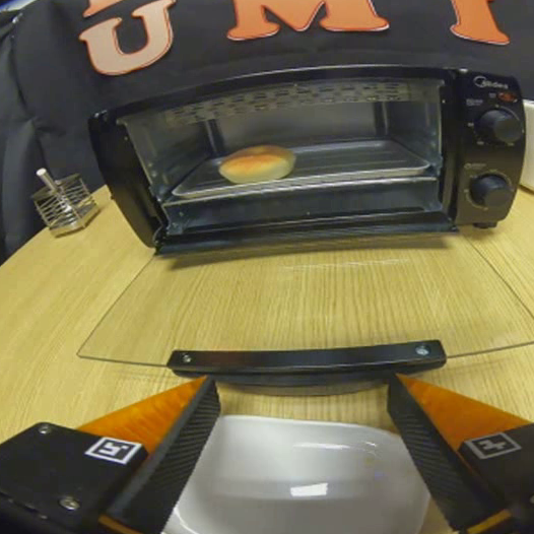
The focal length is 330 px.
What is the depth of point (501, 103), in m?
0.190
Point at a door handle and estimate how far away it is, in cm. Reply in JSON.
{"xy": [306, 359], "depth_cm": 15.5}
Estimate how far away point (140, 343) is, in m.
0.232
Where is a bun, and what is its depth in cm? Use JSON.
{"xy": [257, 163], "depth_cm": 28.2}
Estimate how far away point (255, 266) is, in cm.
29.5
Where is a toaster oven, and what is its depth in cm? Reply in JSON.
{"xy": [309, 155], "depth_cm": 35.8}
